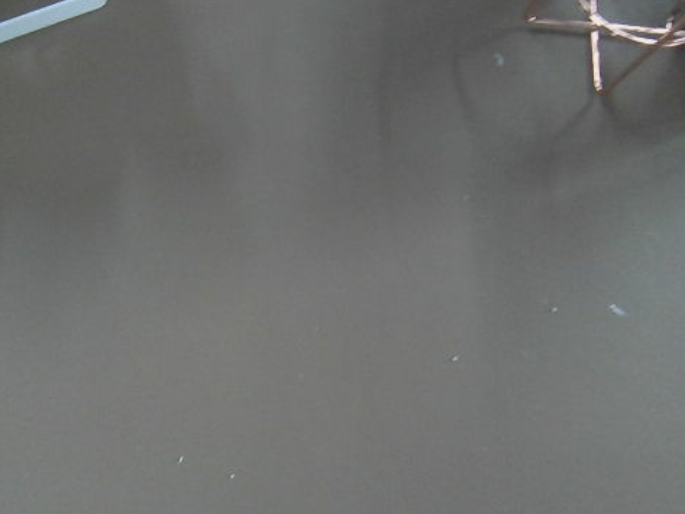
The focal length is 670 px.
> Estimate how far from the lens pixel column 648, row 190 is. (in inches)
Depth: 15.4 inches.
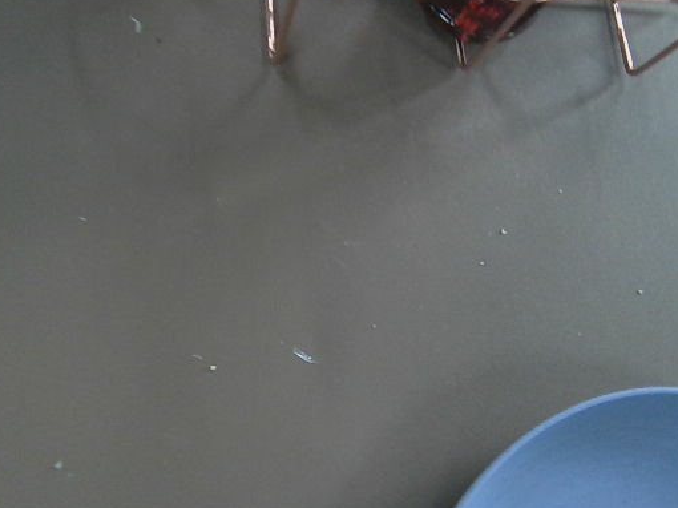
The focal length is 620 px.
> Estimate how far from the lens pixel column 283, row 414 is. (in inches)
Depth: 7.1 inches.
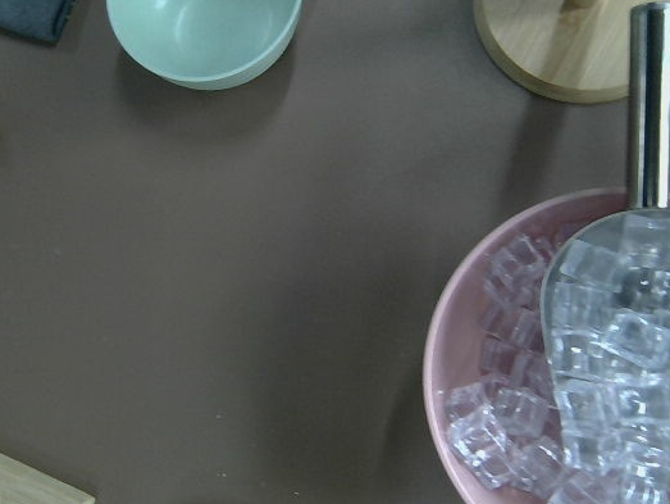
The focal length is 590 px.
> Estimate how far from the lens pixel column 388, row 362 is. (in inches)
Depth: 15.9 inches.
